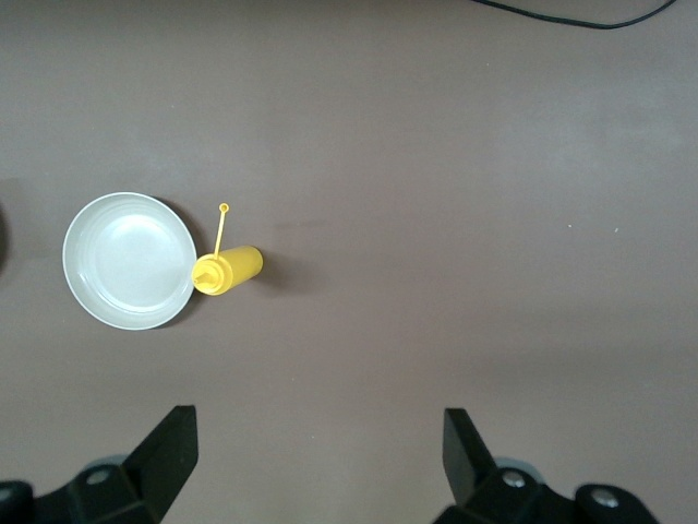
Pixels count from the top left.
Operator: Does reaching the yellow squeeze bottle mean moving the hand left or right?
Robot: Relative to the gripper, the yellow squeeze bottle is on the left.
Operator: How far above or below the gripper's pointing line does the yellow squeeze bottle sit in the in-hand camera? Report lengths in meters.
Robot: The TCP, moving up or down in the tool frame to center on the yellow squeeze bottle, needs to go 0.014 meters up.
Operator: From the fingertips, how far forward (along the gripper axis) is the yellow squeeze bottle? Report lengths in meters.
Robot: The forward distance from the fingertips along the approach axis to the yellow squeeze bottle is 0.314 meters.
